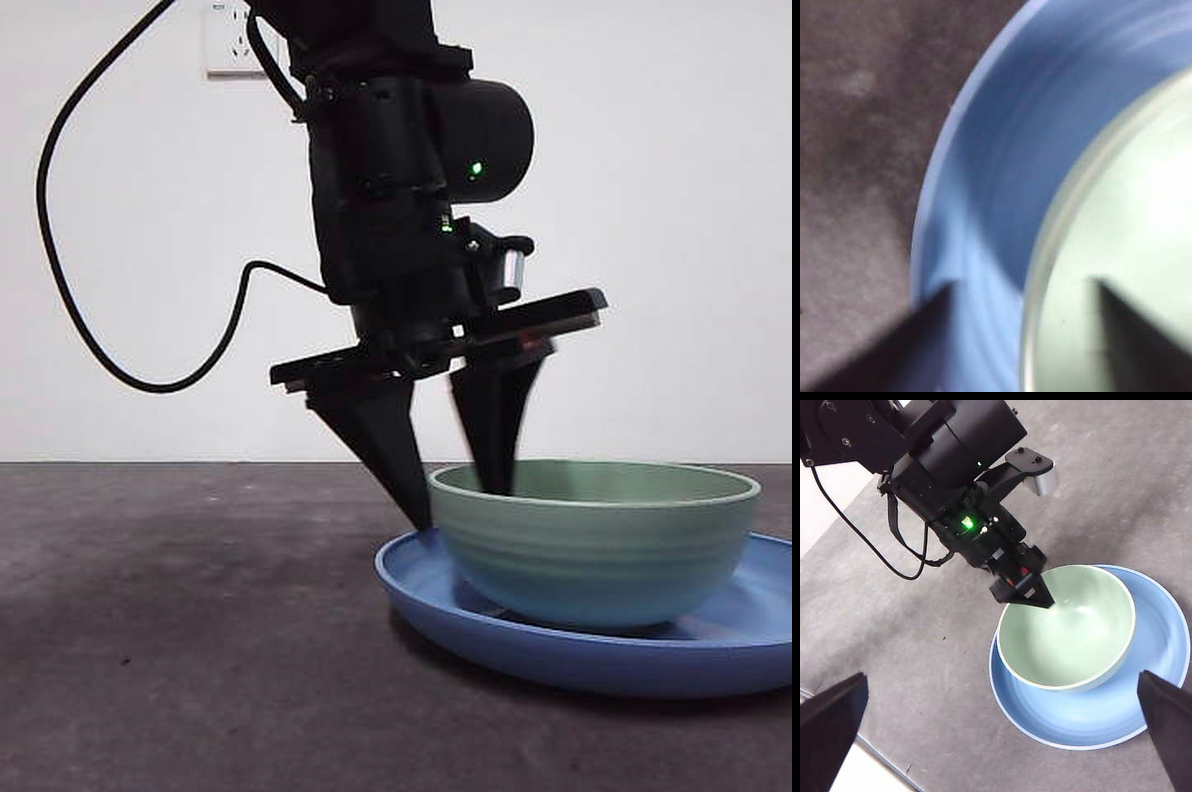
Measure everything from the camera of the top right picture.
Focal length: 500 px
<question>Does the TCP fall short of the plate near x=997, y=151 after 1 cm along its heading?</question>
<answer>yep</answer>
